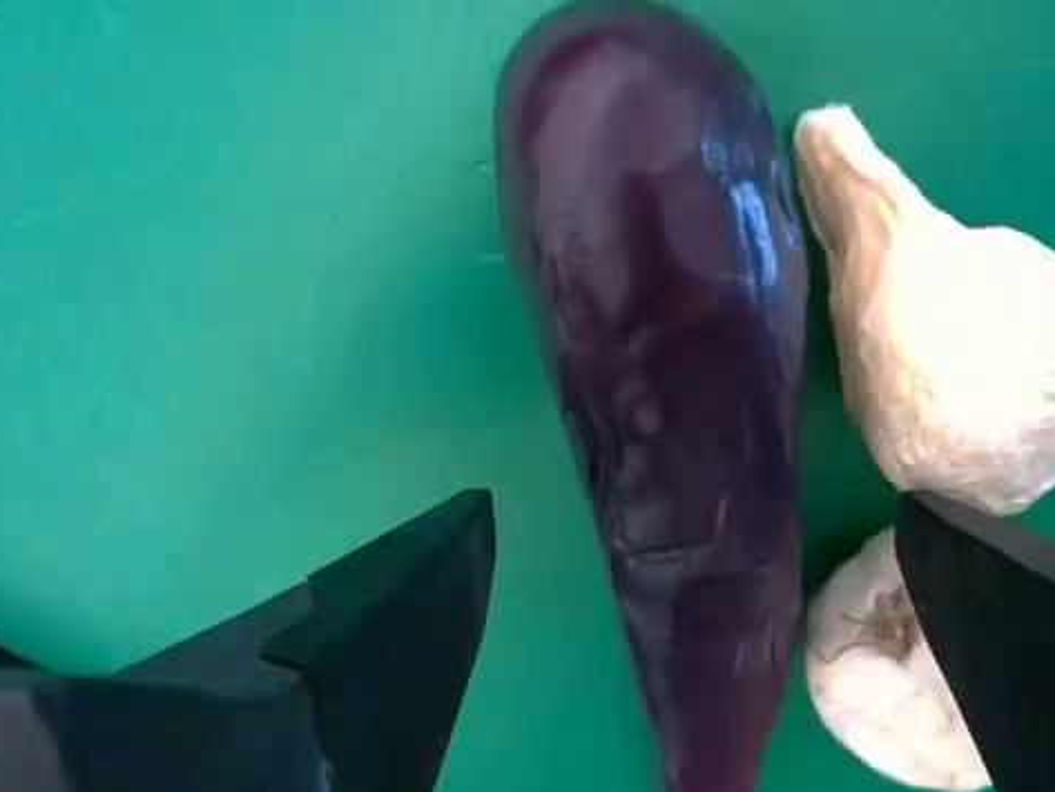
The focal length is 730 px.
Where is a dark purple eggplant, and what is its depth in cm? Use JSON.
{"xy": [663, 425], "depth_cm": 9.6}
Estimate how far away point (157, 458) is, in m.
0.139
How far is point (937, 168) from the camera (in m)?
0.120
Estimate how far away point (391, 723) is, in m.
0.073
